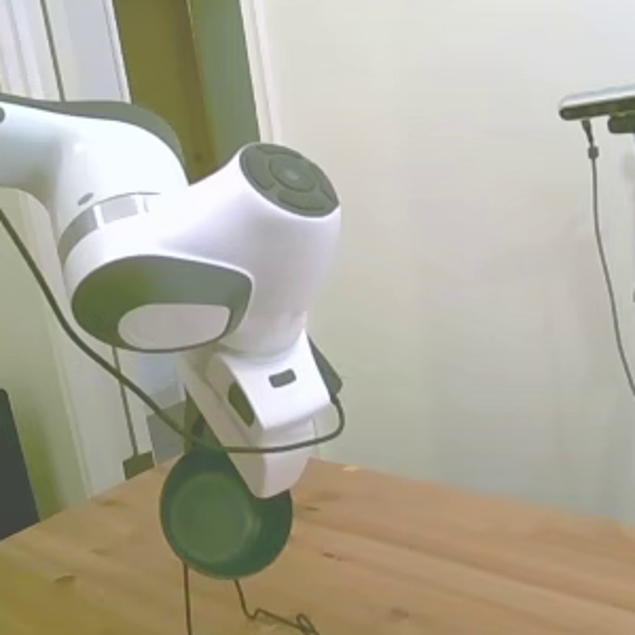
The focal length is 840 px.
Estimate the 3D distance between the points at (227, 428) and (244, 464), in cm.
3.2
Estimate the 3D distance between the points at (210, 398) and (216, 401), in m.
0.010
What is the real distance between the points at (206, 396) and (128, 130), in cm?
22.6
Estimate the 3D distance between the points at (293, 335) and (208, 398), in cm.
11.4
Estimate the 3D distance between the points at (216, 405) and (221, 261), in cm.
18.5
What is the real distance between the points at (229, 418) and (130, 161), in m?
0.219
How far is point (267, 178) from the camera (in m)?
0.511
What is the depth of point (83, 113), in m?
0.553
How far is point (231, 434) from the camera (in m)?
0.663
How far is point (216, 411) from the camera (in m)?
0.672
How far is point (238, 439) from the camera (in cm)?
65.6
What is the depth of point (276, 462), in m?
0.623
